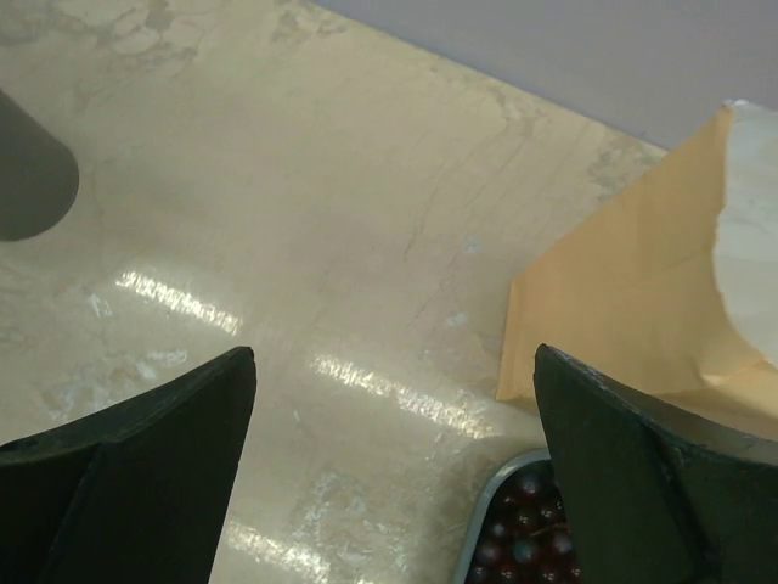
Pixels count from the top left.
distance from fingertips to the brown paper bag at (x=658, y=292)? About 0.134 metres
